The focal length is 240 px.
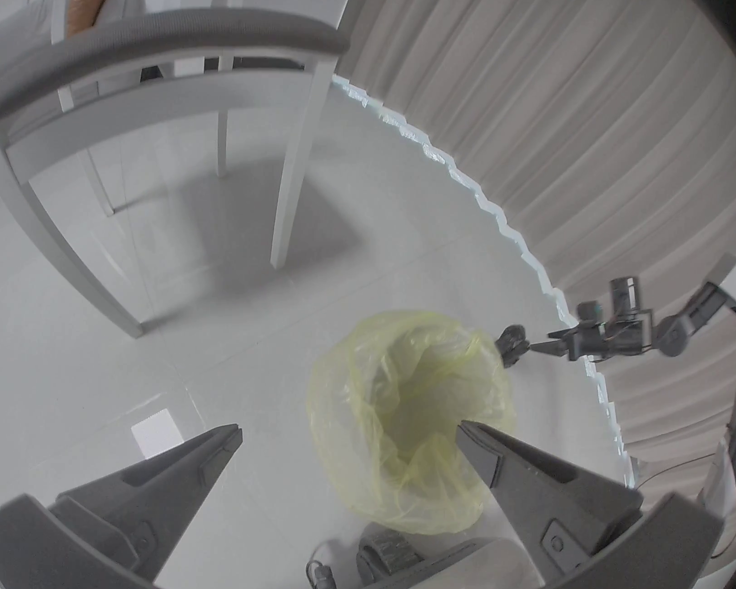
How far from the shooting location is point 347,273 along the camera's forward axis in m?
0.59

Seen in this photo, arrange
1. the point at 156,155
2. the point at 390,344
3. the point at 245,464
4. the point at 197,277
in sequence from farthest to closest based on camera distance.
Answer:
the point at 156,155 > the point at 197,277 > the point at 245,464 > the point at 390,344

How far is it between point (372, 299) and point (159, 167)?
765mm

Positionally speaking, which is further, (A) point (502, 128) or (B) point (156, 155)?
(A) point (502, 128)

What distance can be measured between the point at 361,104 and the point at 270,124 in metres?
0.85

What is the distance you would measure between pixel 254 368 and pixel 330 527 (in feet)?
1.11

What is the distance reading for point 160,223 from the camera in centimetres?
43.5

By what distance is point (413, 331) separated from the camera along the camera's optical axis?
28.2 cm

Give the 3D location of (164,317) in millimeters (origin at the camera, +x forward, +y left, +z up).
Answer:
(357, 395, -39)

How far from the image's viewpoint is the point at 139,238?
0.40 metres

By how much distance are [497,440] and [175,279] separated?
22.26 inches

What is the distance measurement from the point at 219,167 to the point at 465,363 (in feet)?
2.49

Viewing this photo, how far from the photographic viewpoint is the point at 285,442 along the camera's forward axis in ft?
1.16

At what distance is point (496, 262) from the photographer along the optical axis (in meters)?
0.96

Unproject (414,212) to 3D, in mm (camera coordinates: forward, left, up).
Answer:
(859, -175, 306)

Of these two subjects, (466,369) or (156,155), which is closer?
(466,369)

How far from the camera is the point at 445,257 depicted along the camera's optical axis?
31.69 inches

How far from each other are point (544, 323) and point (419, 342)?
100.5 centimetres

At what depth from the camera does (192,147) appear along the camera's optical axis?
0.59 meters

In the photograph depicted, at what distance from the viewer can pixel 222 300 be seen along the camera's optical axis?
16.79 inches

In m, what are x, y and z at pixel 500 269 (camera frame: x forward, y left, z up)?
(0.952, -0.569, 0.111)

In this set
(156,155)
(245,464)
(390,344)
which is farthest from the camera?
(156,155)
